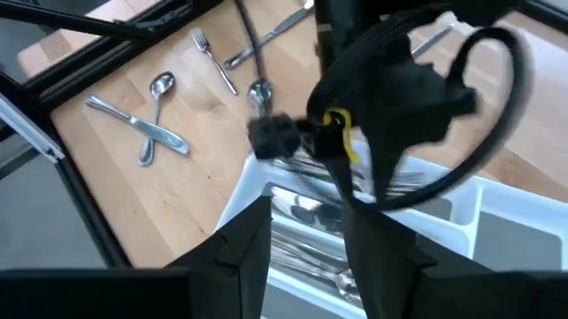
Q: With respect to the gripper, is the spoon at pixel [261, 91] located on the left or on the right?
A: left
Q: How far is it from the fingertips to the slim shiny utensil at pixel [156, 132] (metres)?
A: 0.41
Q: Am I closer to the knife at pixel [232, 63] or to the white divided tray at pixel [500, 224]?
A: white divided tray
Q: What is the depth gap between the gripper fingertips and the spoon at pixel [261, 91], along the approach direction only (metres)?
A: 0.38
